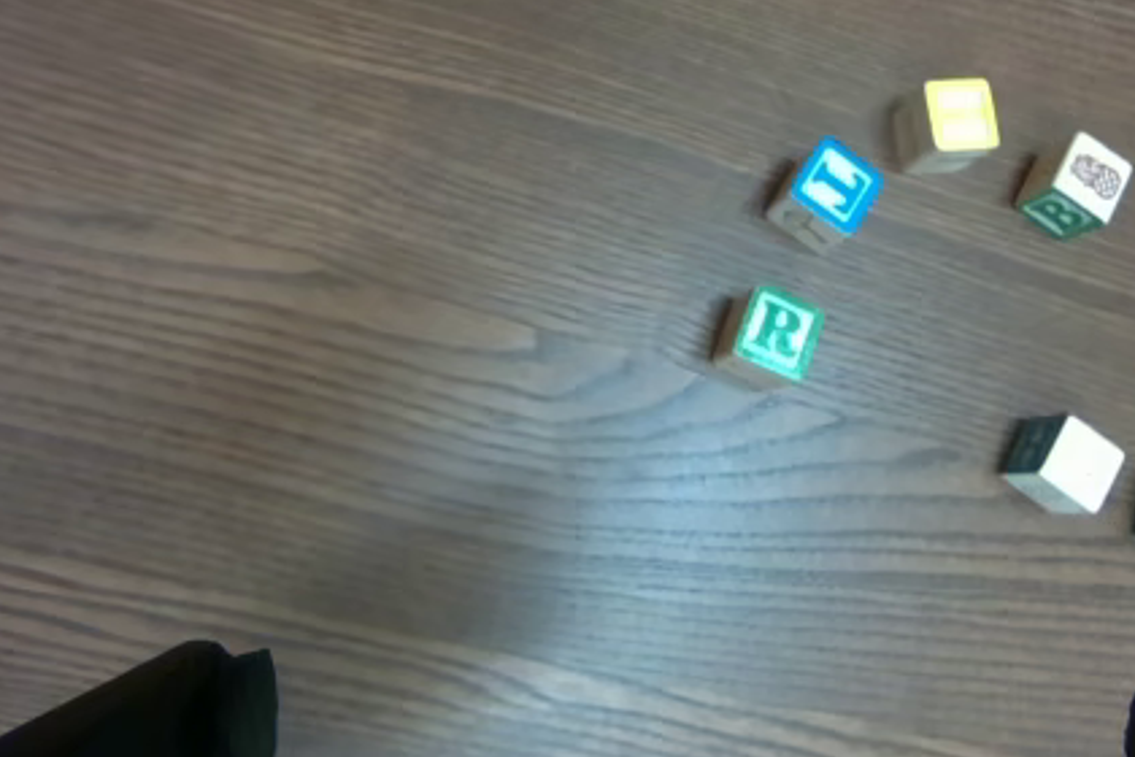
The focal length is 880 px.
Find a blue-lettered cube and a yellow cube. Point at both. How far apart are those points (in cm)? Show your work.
Blue-lettered cube: at (820, 206), depth ≈ 34.4 cm
Yellow cube: at (947, 114), depth ≈ 36.0 cm
Difference across the image ≈ 6.9 cm
Depth difference = 36.0 - 34.4 = 1.6 cm
Distance = √(difference across the image² + depth difference²) = √(6.9² + 1.6²) = 7.1 cm
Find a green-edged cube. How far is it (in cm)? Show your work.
Location: (774, 325)
Opposite edges: (724, 320), (812, 356)
Span in pixels = √((812 - 724)² + (356 - 320)²) = 95 px
True span ≈ 3.6 cm
Depth = focal length × true span / span in pixels = 880 × 3.6 / 95 = 33.3 cm
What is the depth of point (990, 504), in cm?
37.9
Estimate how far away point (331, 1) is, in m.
0.344
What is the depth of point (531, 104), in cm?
35.6
